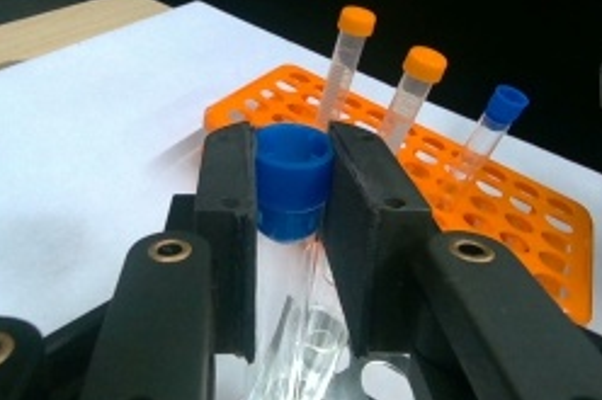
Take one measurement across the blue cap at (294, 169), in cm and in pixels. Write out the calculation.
Actual size ≈ 2.3 cm
Opposite edges: (294, 124), (294, 241)
Size in the image = 241 − 124 = 117 px
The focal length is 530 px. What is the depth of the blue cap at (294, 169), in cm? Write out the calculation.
Depth = focal length × actual size ÷ size in the image = 530 × 2.3 ÷ 117 = 10.4 cm
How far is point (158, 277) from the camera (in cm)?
6.3
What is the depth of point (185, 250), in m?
0.068
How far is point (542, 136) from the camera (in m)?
1.141
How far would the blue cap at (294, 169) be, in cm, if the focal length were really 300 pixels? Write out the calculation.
Depth = focal length × actual size ÷ size in the image = 300 × 2.3 ÷ 117 = 5.9 cm
